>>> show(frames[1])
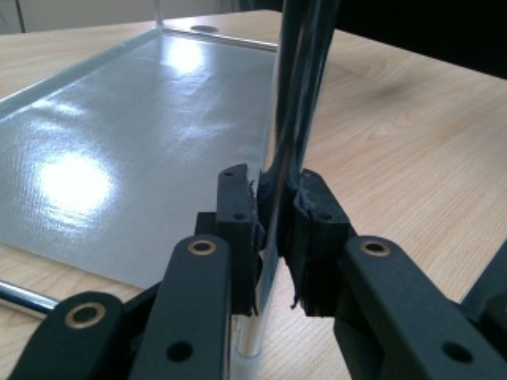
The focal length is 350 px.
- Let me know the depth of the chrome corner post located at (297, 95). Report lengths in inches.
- approximately 3.0 inches
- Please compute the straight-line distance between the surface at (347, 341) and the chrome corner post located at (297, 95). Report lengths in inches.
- approximately 2.1 inches
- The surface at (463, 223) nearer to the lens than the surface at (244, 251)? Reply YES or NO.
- NO
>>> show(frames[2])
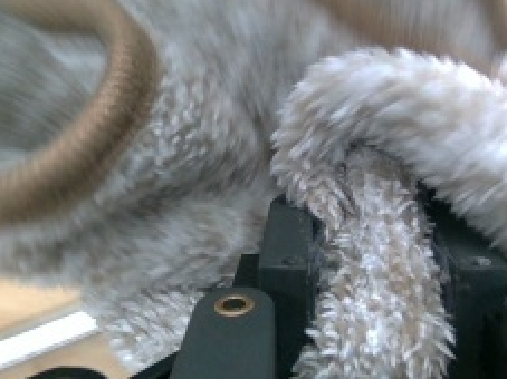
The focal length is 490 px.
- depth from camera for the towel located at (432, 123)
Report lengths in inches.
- approximately 3.4 inches
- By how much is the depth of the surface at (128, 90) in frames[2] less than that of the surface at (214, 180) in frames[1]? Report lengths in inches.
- 6.1 inches
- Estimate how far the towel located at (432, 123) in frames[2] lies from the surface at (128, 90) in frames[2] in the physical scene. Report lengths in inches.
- approximately 2.3 inches
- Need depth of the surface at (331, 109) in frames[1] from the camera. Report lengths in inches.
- approximately 14.7 inches
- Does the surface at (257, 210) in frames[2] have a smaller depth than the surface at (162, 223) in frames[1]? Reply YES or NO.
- YES
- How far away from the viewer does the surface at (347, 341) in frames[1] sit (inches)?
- approximately 3.0 inches
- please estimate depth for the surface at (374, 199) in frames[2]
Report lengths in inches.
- approximately 3.5 inches
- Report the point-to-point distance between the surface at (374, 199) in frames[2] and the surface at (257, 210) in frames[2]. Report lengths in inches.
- approximately 1.2 inches
